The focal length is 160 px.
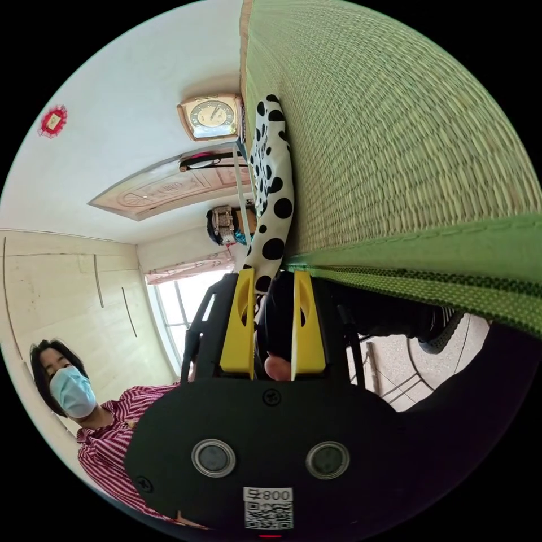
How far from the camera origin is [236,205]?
2.40m

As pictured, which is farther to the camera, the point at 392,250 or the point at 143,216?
the point at 143,216

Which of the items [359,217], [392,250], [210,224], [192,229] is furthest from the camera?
[192,229]

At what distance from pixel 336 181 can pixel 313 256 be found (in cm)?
8.4

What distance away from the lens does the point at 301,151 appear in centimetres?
15.9

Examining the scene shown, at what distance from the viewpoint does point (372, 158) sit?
0.06 meters

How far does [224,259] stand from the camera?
3.09 metres

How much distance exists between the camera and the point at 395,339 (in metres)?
0.68

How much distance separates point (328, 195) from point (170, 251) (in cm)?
371.9

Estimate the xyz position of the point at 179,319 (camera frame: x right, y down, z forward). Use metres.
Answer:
(-2.335, 1.091, 3.461)

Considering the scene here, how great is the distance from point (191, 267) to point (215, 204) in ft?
4.83

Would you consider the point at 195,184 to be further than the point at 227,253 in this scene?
No

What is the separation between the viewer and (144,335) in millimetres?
2808

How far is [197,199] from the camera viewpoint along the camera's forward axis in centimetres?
197.9

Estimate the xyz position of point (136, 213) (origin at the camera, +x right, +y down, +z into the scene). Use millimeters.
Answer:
(-2117, -951, 1803)

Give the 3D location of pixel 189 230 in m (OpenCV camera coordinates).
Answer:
(-1.768, -0.939, 3.003)

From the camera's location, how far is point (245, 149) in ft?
2.98

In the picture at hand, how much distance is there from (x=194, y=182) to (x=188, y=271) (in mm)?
1993

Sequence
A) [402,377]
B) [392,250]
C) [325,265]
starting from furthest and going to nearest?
1. [402,377]
2. [325,265]
3. [392,250]

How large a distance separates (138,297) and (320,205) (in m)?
4.15

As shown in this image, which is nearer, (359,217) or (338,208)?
(359,217)

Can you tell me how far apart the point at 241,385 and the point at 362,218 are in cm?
10.3

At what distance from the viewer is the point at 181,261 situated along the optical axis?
10.064 feet
